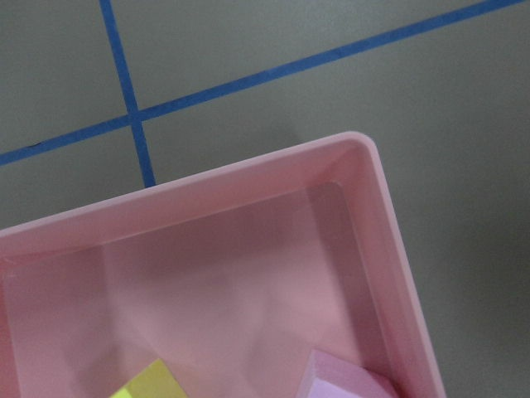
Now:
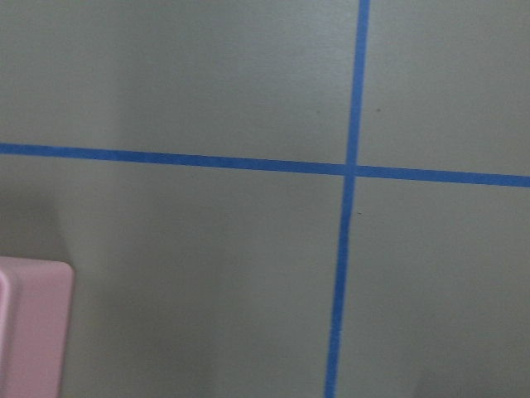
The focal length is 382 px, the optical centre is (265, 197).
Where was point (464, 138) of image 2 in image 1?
out of view
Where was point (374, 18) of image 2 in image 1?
out of view
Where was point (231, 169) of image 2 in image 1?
[424, 32]
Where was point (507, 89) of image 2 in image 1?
out of view
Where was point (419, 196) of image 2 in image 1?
out of view
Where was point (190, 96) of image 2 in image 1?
out of view
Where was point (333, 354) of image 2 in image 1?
out of view
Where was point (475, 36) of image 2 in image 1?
out of view
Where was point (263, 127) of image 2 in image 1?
out of view
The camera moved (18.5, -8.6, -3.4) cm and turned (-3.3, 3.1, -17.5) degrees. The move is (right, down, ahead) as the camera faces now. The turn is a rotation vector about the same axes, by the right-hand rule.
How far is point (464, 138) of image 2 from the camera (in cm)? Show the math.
In image 1: out of view, so can't triangulate
Depth by eye ≈ 34.7 cm
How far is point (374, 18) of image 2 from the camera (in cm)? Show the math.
In image 1: out of view, so can't triangulate
Depth by eye ≈ 35.5 cm
